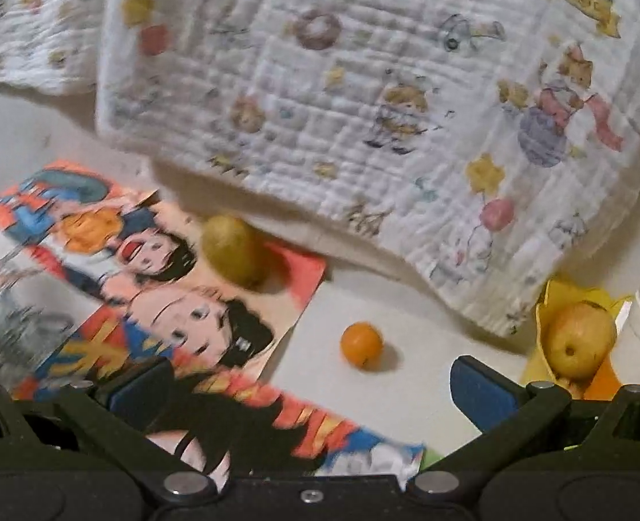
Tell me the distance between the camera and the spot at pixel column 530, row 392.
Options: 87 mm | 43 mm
87 mm

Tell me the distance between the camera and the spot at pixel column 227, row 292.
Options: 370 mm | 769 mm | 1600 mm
370 mm

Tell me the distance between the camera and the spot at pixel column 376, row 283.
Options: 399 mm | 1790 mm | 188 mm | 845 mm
399 mm

